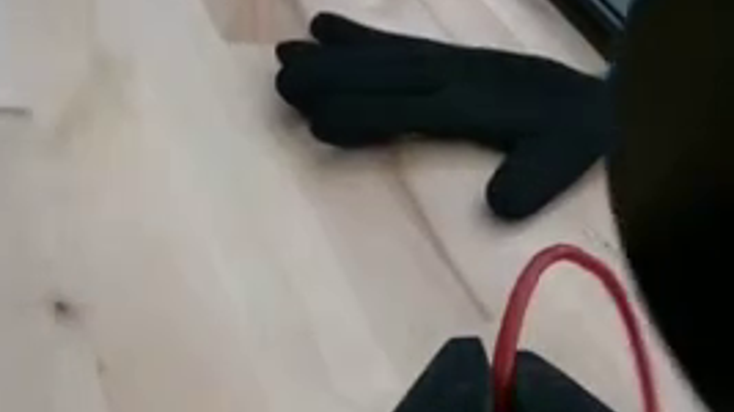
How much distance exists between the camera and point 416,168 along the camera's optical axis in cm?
37.2

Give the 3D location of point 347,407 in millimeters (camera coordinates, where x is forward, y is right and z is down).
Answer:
(267, -5, 61)

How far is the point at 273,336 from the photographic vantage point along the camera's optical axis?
0.281m

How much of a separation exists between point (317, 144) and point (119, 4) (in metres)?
0.116

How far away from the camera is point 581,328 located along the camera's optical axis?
326 millimetres

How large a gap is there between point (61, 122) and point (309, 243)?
10.1cm

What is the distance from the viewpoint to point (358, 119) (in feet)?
1.188

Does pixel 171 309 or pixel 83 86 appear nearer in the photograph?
pixel 171 309

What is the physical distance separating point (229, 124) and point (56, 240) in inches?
3.74

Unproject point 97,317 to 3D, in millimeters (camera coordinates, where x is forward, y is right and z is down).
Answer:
(267, -79, 33)

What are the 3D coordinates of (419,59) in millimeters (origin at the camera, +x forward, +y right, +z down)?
(408, 24, -67)

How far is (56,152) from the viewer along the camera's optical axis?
316mm

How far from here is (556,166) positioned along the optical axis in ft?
1.264

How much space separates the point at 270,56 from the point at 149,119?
7.9 centimetres

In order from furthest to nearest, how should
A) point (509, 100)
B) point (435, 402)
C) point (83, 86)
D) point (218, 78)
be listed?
point (509, 100) → point (218, 78) → point (83, 86) → point (435, 402)

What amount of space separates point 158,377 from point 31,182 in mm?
88

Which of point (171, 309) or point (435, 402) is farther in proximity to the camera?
point (171, 309)

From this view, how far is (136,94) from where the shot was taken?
1.163 ft

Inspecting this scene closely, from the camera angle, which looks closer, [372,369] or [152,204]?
[372,369]

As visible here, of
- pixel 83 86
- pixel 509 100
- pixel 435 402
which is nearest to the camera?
pixel 435 402

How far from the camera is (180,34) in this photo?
396mm

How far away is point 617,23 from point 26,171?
1.118 feet

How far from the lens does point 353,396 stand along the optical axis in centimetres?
27.1
